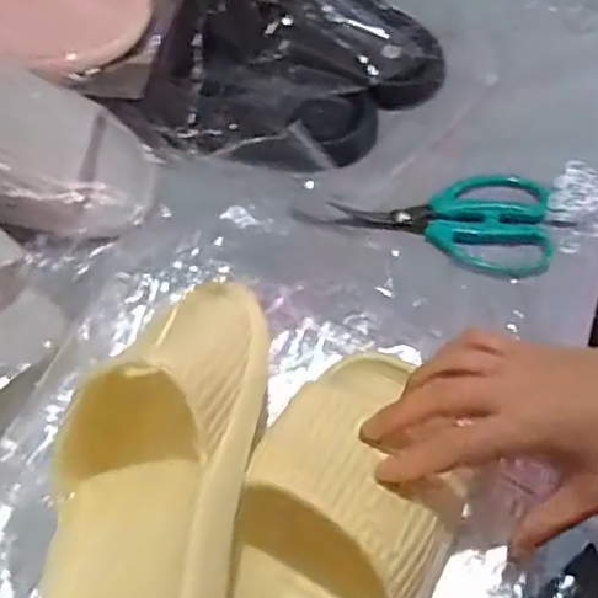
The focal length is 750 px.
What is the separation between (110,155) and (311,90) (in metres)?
0.161

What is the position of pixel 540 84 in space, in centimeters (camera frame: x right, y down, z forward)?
(20.1, -17.8, 60.0)

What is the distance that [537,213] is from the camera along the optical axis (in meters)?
0.521

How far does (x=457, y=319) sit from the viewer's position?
482 millimetres

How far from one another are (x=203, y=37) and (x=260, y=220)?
162mm

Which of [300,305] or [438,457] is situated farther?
[300,305]

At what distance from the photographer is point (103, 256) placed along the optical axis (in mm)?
519

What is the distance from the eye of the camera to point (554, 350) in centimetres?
38.1

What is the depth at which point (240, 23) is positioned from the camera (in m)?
0.583

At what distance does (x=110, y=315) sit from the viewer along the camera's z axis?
504mm

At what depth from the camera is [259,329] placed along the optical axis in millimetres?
427

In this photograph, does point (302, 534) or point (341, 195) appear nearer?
point (302, 534)

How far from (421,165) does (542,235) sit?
0.109 meters

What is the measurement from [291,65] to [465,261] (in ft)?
0.701

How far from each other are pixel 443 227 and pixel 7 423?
30.0 cm

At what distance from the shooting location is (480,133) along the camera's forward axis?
22.81 inches

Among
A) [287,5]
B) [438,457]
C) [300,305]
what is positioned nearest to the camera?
[438,457]

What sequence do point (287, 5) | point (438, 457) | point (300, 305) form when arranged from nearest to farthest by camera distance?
point (438, 457) < point (300, 305) < point (287, 5)

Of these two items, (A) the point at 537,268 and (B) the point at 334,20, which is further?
(B) the point at 334,20

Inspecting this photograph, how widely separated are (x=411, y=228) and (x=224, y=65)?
20.1 centimetres

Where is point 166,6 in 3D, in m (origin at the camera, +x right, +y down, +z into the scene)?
(-0.105, -0.234, 0.590)

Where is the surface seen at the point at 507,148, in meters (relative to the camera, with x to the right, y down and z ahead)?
(0.164, -0.118, 0.573)

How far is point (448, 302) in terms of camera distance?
48.7 cm
